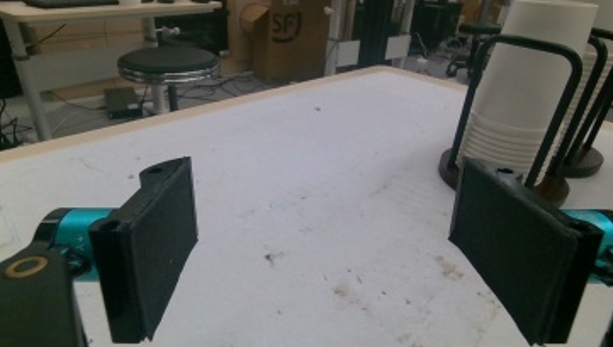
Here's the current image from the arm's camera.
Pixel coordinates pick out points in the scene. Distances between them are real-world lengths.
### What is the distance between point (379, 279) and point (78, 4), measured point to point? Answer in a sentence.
I get 57.4 inches.

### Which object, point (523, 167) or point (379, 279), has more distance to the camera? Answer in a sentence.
I'd go with point (523, 167).

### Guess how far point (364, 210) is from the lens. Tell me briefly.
Roughly 11.6 inches.

